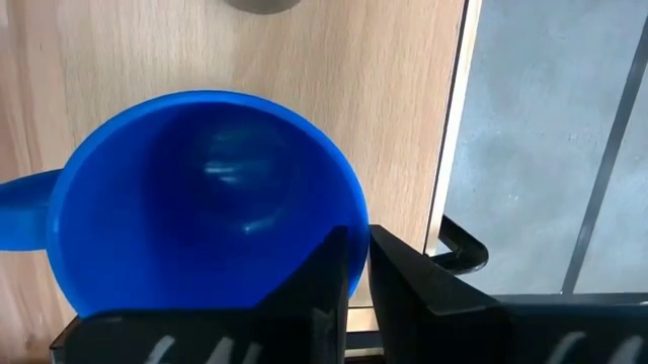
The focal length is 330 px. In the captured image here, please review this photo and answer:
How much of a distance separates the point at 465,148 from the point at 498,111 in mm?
181

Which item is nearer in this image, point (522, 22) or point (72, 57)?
point (72, 57)

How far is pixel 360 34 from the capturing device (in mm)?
169

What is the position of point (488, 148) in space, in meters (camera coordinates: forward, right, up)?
(1.289, 0.617, 0.140)

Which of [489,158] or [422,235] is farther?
[489,158]

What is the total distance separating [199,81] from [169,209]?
0.07m

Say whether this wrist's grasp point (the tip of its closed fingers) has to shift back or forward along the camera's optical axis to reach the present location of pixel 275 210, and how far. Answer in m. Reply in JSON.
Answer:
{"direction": "forward", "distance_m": 0.046}

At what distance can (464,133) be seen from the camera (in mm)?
1255

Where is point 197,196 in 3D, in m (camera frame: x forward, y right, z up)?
(0.148, -0.060, -0.006)

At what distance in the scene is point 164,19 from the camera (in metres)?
0.15

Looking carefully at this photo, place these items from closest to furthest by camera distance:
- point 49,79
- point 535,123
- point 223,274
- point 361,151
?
point 223,274
point 361,151
point 49,79
point 535,123

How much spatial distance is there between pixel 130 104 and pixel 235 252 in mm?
87

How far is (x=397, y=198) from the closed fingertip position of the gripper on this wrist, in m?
0.10

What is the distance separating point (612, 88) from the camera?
1287 millimetres

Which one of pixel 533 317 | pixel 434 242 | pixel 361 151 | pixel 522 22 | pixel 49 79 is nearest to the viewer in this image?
pixel 533 317

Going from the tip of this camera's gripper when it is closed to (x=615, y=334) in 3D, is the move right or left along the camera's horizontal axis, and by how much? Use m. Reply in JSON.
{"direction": "right", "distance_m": 0.020}

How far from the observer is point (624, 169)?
1.44 m

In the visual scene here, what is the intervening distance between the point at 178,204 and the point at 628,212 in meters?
2.04

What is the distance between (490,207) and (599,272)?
82.1 cm

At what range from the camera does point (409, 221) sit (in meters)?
0.21

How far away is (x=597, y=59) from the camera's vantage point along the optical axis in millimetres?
1237

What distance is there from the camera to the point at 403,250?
0.278ft

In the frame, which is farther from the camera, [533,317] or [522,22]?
[522,22]

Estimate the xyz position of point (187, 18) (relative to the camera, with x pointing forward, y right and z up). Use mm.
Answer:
(152, -67, 77)

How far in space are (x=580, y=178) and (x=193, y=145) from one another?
1710 mm

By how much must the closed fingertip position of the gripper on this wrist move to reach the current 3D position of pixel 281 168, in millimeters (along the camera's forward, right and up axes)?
(41, -33, 25)

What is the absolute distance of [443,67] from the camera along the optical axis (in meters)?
0.18
